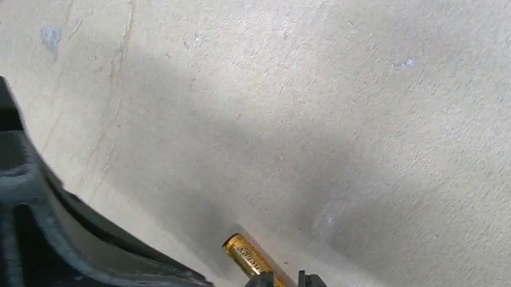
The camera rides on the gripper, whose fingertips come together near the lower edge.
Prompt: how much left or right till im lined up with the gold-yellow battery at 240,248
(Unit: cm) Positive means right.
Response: -2.1

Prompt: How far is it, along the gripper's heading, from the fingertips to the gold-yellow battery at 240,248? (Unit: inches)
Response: 1.2

